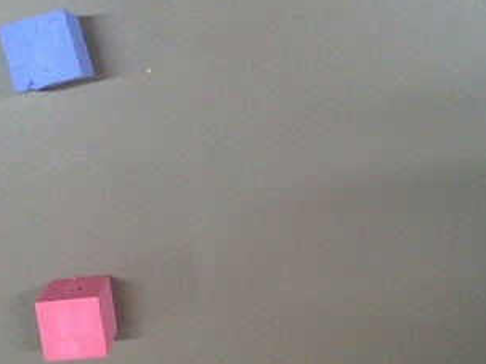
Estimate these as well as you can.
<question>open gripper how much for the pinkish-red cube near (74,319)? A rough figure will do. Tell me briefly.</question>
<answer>Something like 76 millimeters.</answer>
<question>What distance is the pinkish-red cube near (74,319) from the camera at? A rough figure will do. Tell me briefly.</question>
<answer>It's about 575 millimeters away.</answer>
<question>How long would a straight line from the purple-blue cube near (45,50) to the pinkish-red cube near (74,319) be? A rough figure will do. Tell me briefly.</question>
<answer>It's about 246 millimeters.</answer>
